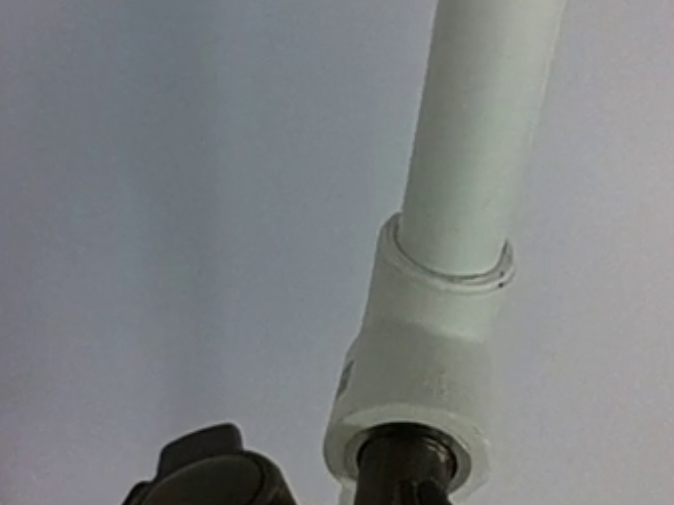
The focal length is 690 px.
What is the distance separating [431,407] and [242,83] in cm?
45.8

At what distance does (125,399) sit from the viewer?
2.109ft

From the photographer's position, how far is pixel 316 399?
0.635 m

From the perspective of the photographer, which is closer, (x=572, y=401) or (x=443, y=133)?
(x=443, y=133)

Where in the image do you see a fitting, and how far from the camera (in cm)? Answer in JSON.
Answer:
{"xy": [429, 363], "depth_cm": 14.5}

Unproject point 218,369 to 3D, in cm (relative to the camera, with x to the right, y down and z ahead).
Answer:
(-10.8, 10.9, 62.9)

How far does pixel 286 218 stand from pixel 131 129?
6.02 inches

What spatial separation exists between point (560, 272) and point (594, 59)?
0.616 ft

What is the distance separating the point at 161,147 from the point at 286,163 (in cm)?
10.8

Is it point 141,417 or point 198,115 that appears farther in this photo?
point 141,417

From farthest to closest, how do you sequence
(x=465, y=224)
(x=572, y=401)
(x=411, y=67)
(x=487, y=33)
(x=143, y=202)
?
(x=572, y=401) → (x=143, y=202) → (x=411, y=67) → (x=465, y=224) → (x=487, y=33)

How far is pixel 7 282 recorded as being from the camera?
0.611 m

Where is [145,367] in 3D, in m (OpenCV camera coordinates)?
(-0.178, 0.111, 0.631)

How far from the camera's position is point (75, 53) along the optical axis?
54.6 cm

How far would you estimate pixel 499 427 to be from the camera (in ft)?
2.102

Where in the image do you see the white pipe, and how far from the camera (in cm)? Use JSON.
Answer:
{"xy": [491, 61], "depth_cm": 11.6}

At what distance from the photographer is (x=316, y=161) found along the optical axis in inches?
22.43

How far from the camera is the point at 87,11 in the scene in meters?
0.535

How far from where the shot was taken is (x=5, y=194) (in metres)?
0.585
